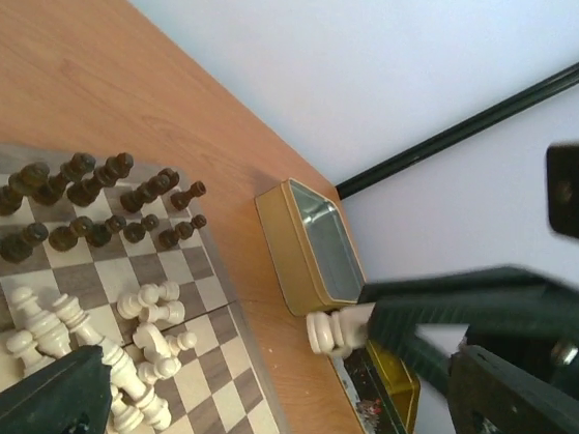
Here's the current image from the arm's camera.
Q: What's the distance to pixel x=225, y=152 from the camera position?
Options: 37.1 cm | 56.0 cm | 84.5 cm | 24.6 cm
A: 56.0 cm
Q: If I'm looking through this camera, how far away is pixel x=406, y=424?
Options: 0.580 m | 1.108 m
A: 0.580 m
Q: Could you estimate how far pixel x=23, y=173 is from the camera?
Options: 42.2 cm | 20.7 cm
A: 20.7 cm
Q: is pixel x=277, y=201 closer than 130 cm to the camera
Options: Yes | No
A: Yes
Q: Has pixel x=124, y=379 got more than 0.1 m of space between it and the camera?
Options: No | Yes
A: Yes
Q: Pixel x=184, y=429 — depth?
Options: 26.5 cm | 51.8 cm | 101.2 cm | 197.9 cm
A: 26.5 cm
